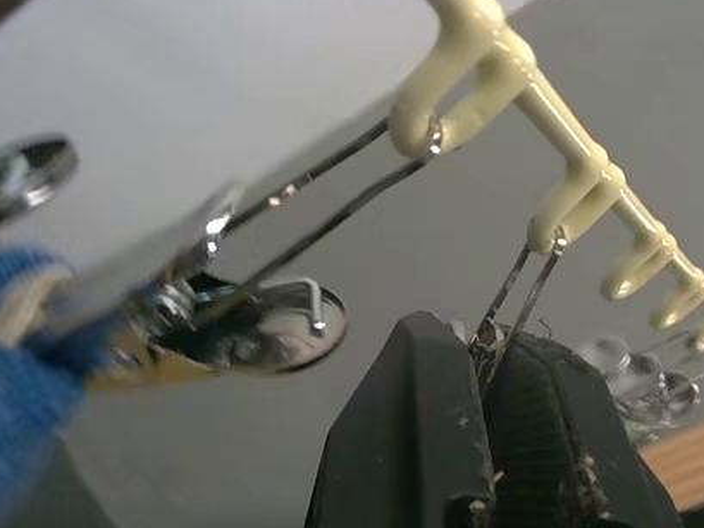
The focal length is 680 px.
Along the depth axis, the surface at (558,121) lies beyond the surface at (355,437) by 7 centimeters.
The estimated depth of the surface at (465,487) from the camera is 6 centimeters.
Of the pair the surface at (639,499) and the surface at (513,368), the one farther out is the surface at (513,368).
